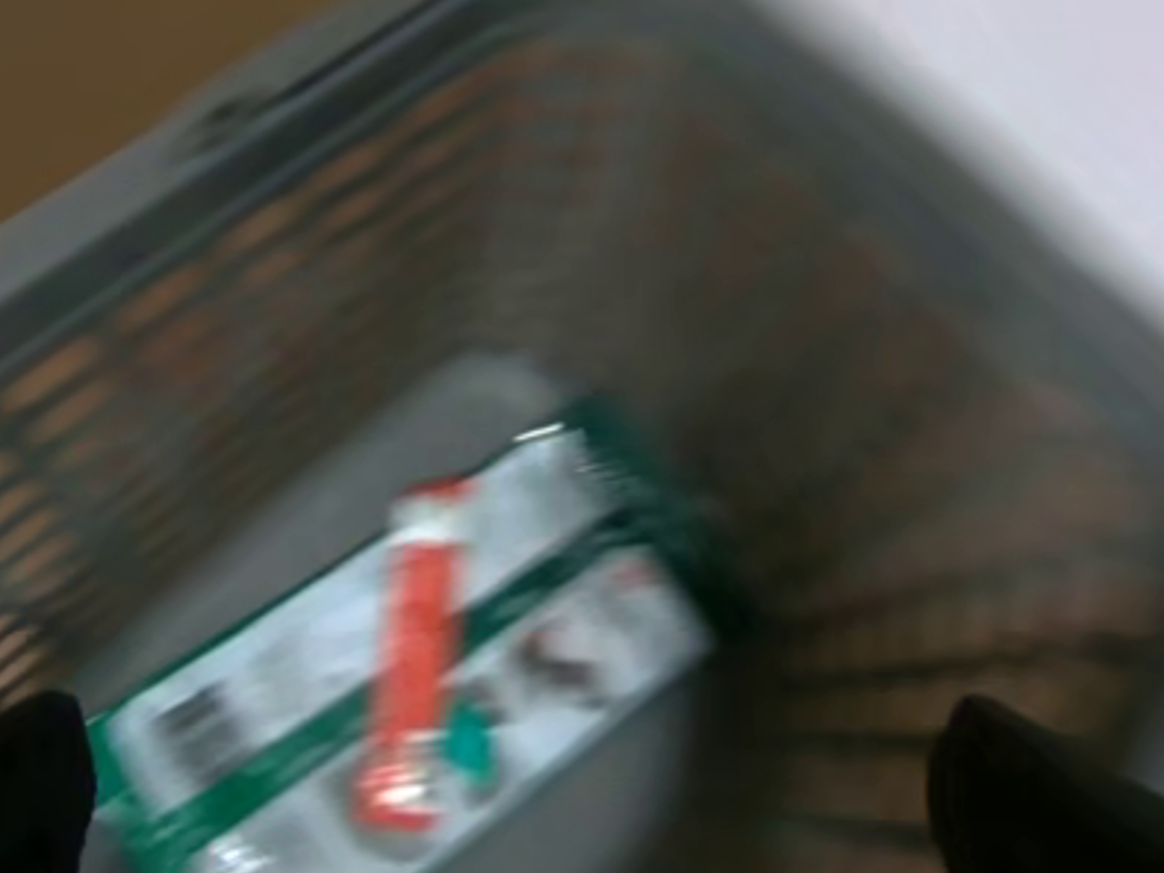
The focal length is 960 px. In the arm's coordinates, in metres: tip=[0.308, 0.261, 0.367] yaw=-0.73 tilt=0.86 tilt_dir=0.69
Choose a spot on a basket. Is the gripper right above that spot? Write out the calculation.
Basket: at (540, 190)
Spot straight below the gripper: (359, 790)
Error right in the image ≈ 0.052 m
Error up in the image ≈ 0.224 m
Image right, in the arm's axes = (cos(yaw), sin(yaw)) = (cos(-0.73), sin(-0.73)) = (0.745, -0.667)
Image up, in the arm's axes = (-sin(yaw), cos(yaw)) = (0.667, 0.745)
Move = error right × image right + error up × image up = 0.052 × (0.745, -0.667) + 0.224 × (0.667, 0.745) = (0.188, 0.132) m
Goal = tip + move = (0.308, 0.261) + (0.188, 0.132) = (0.496, 0.393) m
Length of the move = √(0.188² + 0.132²) = 0.230 m
Lined up (within 0.02 m)? 0.230 ≥ 0.02, so no
